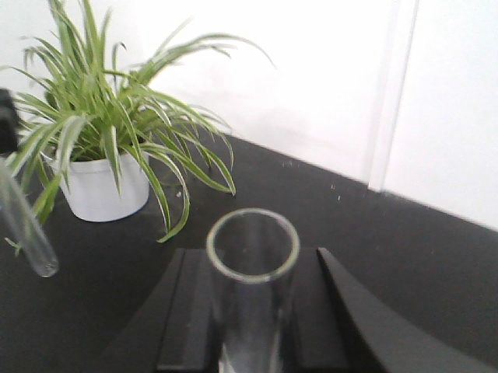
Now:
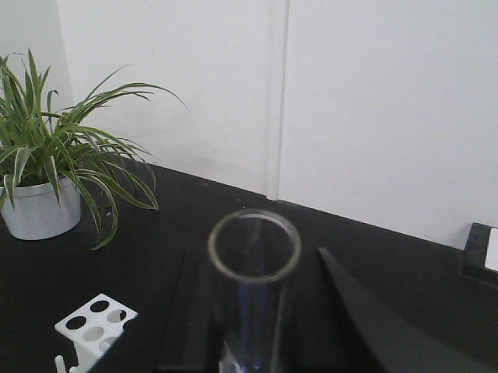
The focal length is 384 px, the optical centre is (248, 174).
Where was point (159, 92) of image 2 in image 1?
[242, 47]
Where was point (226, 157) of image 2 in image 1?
[318, 132]
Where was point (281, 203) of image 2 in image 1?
[387, 196]
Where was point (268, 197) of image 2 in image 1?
[371, 187]
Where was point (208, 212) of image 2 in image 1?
[295, 201]
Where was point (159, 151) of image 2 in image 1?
[236, 120]
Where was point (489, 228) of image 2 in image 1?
out of view
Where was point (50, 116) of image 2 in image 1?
[115, 75]
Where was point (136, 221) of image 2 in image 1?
[210, 207]
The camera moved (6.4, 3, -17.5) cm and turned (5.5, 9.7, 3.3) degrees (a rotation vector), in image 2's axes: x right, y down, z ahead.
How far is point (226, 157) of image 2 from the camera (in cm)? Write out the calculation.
In image 1: (318, 132)
Lens distortion: small
Corrected for the turn = (318, 132) rotated by (-5.5, -9.7, -3.3) degrees = (251, 167)
Parallax in x = 251 - 226 = 25 px
Pixels from centre = 251 - 248 = 3 px
Depth = (focal length * move right - pixels from centre * move ahead) / parallax = (384 * 6.4 - 3 * (-17.5)) / 25 = (2457.6 - (-52.5)) / 25 = 2510.1 / 25 = 100.4 cm
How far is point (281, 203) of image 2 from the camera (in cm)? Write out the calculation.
In image 1: (387, 196)
Lens distortion: small
Corrected for the turn = (387, 196) rotated by (-5.5, -9.7, -3.3) degrees = (320, 226)
Parallax in x = 320 - 281 = 39 px
Pixels from centre = 320 - 248 = 72 px
Depth = (focal length * move right - pixels from centre * move ahead) / parallax = (384 * 6.4 - 72 * (-17.5)) / 39 = (2457.6 - (-1260)) / 39 = 3717.6 / 39 = 95.3 cm
